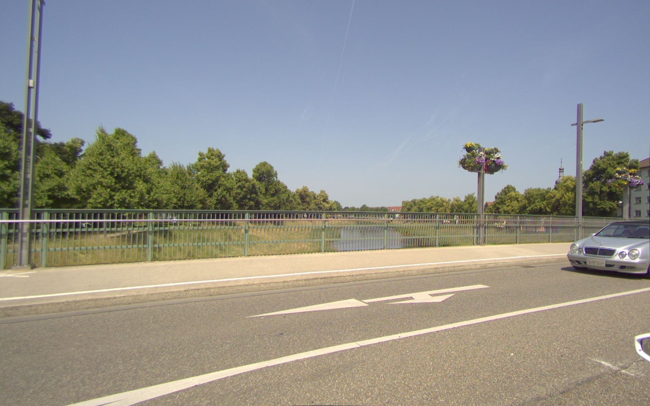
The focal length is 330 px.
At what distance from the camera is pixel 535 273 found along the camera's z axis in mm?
8324

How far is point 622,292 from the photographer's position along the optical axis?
20.5 feet

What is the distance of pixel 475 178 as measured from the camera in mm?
14257

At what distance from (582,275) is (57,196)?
37.5 metres

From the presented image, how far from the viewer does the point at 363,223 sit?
11534 mm

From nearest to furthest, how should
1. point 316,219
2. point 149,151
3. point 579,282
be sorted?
1. point 579,282
2. point 316,219
3. point 149,151

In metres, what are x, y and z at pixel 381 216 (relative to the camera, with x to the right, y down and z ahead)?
(1.87, 0.37, 11.65)

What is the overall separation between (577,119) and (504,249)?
33.6ft

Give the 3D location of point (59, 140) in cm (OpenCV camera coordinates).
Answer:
(-3335, -783, 4153)

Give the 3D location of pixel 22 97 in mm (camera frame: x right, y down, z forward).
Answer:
(-6778, -2302, 7419)

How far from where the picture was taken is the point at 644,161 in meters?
73.8

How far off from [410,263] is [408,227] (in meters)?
3.88

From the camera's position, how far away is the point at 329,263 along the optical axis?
27.1 ft

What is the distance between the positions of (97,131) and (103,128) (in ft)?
2.26

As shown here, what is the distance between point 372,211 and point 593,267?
6.48 m

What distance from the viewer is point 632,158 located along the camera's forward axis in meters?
71.5

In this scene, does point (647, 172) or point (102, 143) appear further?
point (647, 172)

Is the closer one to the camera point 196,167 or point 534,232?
point 534,232

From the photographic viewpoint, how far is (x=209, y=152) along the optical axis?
7403 centimetres

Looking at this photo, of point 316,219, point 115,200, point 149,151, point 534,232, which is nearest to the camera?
point 316,219

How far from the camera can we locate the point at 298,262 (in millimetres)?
8512

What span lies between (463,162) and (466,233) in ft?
9.30

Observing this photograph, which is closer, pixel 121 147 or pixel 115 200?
pixel 115 200
